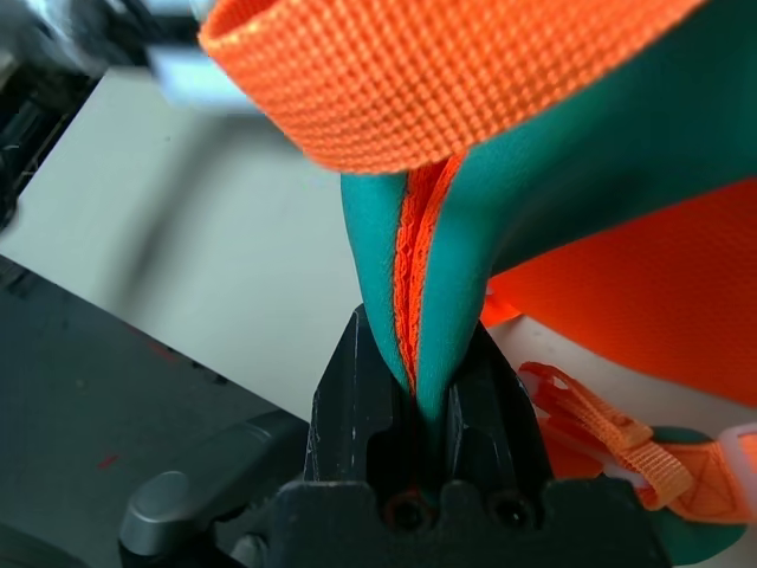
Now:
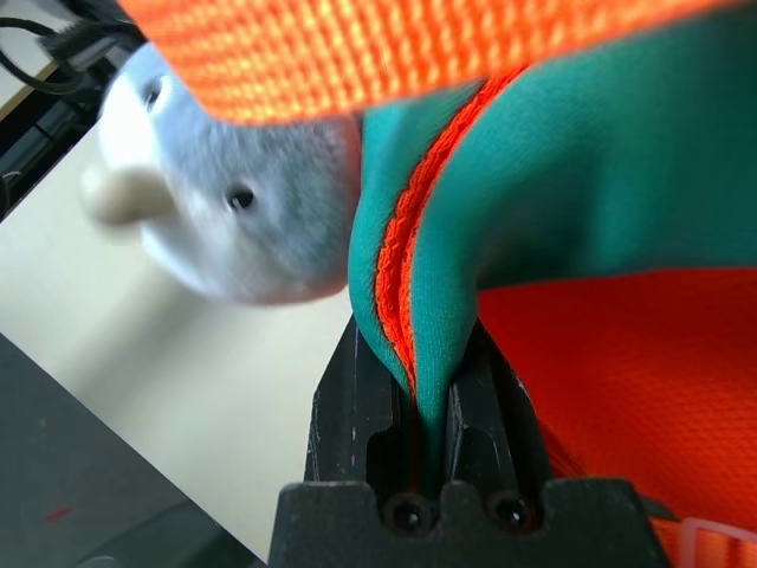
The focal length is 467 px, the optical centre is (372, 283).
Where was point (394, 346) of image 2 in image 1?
moved
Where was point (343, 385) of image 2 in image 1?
on the gripper
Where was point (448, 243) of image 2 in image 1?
moved
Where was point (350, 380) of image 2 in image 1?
on the gripper
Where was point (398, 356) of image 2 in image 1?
moved
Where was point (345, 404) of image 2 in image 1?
on the gripper
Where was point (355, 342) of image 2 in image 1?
on the gripper
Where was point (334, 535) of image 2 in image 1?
on the gripper
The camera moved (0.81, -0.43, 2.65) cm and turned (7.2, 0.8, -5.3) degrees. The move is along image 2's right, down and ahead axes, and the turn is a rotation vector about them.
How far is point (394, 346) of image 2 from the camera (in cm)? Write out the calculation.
In image 1: it moved, so can't triangulate
Depth ~ 8.8 cm
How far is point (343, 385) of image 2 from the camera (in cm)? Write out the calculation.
In image 1: it moves with the camera, so can't triangulate
Depth ~ 8.9 cm
